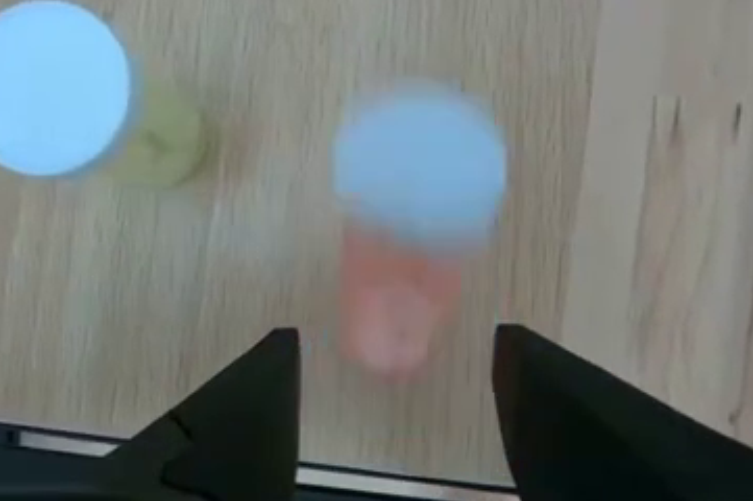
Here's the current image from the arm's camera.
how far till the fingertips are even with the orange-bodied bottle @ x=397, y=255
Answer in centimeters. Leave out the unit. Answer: 5.2
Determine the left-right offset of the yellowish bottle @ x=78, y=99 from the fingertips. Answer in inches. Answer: left 1.9
